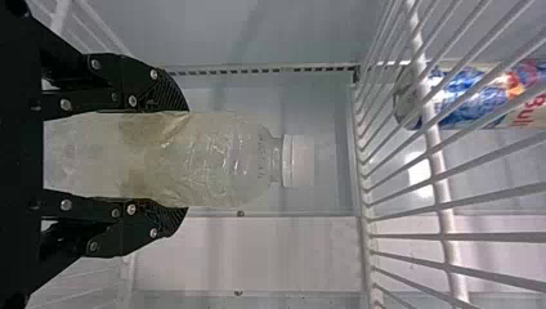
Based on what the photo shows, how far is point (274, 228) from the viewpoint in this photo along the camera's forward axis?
1.106 feet

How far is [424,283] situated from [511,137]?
236 millimetres

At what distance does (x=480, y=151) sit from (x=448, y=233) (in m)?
0.281

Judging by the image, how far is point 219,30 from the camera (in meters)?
0.302

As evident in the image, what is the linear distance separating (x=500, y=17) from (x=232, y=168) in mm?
324

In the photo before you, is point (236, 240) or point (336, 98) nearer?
point (236, 240)

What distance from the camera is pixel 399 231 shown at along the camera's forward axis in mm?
327

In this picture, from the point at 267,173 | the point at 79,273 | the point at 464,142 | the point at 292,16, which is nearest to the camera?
the point at 267,173

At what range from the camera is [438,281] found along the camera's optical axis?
31.1cm

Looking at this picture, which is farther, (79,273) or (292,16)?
(79,273)

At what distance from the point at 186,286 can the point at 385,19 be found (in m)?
0.356

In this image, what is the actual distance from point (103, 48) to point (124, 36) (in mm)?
26

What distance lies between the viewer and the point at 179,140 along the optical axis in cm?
14.1

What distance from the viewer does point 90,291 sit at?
0.306m

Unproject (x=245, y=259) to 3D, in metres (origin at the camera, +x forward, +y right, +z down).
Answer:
(0.329, -0.038, 0.125)

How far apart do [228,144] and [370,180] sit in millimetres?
234

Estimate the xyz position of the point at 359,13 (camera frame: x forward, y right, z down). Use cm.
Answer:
(27.9, 8.3, -14.1)

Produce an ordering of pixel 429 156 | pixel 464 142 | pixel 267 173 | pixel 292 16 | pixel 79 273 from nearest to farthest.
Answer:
pixel 267 173 → pixel 429 156 → pixel 292 16 → pixel 79 273 → pixel 464 142

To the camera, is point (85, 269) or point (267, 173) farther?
point (85, 269)

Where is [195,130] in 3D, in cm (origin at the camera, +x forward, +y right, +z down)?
(14.4, -4.2, -1.2)

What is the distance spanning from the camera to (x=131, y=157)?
139 mm

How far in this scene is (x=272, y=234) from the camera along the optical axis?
1.099 ft

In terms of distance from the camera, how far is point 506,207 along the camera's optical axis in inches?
13.78
